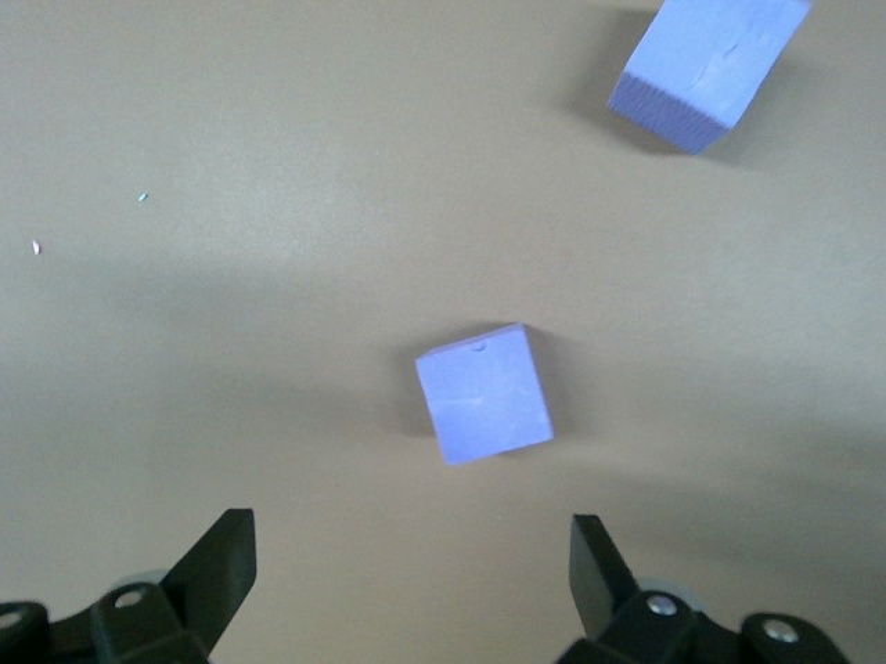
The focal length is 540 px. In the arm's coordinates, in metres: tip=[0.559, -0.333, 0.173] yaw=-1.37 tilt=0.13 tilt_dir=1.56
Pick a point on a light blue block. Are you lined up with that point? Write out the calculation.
Light blue block: at (485, 397)
Where the gripper would land: (456, 440)
Error right in the picture ≈ 0.016 m
Error up in the picture ≈ 0.022 m
Picture right, in the arm's axes = (cos(yaw), sin(yaw)) = (cos(-1.37), sin(-1.37)) = (0.199, -0.980)
Picture up, in the arm's axes = (-sin(yaw), cos(yaw)) = (0.980, 0.199)
Move = error right × picture right + error up × picture up = 0.016 × (0.199, -0.980) + 0.022 × (0.980, 0.199) = (0.025, -0.011) m
Target = tip + move = (0.559, -0.333) + (0.025, -0.011) = (0.584, -0.344) m
Distance to move = √(0.025² + (-0.011)²) = 0.027 m
Lined up (within 0.02 m)? 0.027 ≥ 0.02, so no
